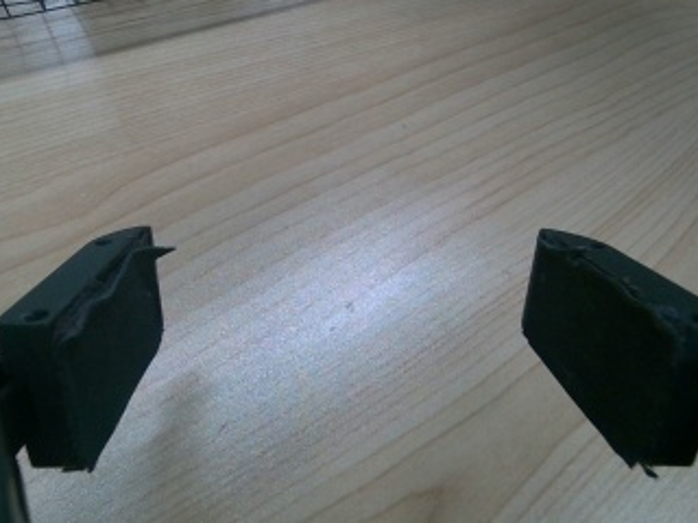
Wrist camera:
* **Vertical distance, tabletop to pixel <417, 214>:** 0.0 inches.
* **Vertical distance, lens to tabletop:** 5.1 inches.
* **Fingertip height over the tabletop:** 1.4 inches.
